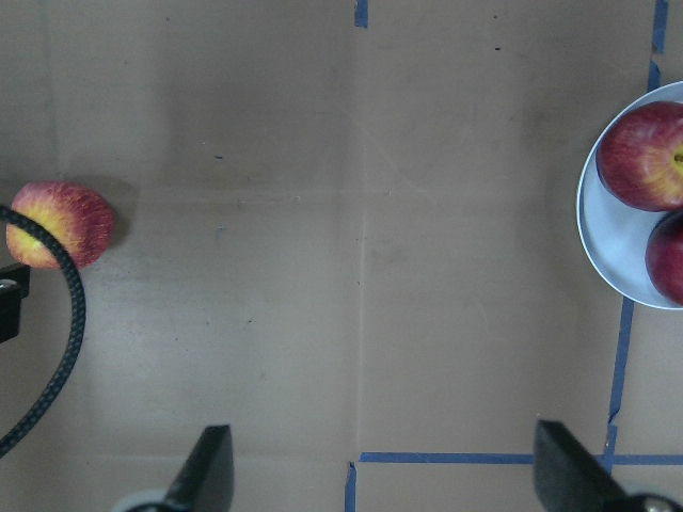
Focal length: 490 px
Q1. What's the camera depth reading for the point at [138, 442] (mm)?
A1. 451 millimeters

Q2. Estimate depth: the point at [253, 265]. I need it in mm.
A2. 423 millimeters

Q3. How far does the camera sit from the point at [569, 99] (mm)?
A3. 399 millimeters

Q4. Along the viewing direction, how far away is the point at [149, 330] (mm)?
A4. 433 millimeters

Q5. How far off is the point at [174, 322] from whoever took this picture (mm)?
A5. 431 millimeters

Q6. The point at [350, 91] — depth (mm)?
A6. 398 millimeters

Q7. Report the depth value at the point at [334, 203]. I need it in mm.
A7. 414 millimeters

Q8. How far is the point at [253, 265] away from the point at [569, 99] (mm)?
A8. 294 millimeters

